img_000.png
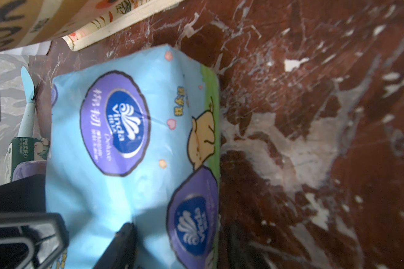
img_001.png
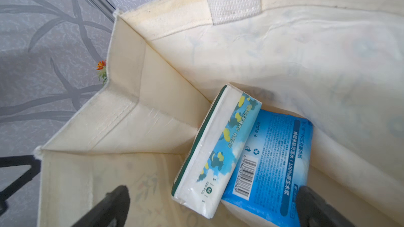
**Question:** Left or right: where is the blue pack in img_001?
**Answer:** right

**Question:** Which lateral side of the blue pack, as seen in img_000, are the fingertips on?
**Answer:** right

